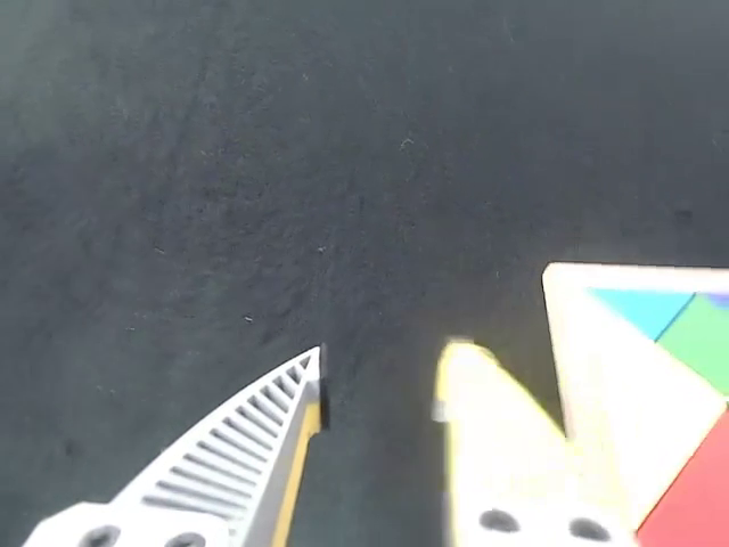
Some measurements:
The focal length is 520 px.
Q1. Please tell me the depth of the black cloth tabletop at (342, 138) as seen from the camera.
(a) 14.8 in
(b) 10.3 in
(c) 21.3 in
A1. (b) 10.3 in

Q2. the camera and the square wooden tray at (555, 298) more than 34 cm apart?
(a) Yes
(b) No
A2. (b) No

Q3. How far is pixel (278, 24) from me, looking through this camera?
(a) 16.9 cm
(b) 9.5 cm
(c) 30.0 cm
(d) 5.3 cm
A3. (c) 30.0 cm

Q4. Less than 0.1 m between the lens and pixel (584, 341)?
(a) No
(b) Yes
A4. (a) No

